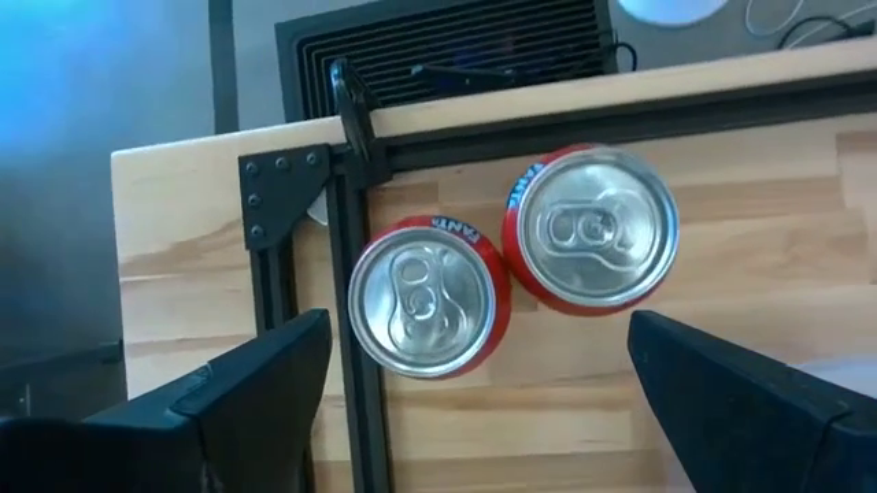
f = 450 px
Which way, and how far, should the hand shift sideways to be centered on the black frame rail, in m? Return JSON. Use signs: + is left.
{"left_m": 0.108}

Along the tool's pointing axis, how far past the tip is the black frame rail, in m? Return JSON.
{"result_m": 0.175}

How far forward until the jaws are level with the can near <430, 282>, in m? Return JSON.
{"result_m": 0.049}

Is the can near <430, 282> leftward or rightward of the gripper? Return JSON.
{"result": "left"}

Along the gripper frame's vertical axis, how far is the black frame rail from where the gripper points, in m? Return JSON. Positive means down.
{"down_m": -0.005}

